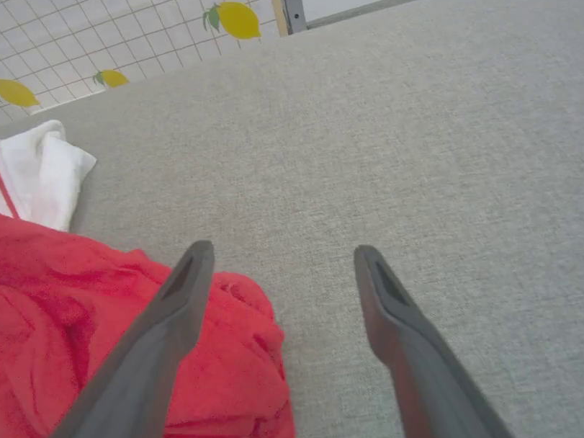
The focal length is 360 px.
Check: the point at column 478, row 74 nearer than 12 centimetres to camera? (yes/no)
no

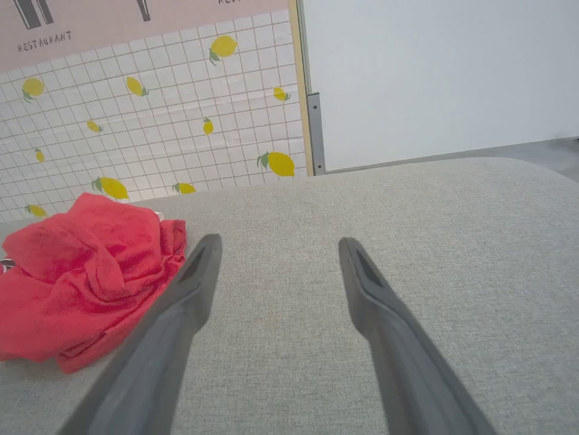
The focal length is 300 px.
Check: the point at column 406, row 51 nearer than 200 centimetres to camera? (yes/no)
yes

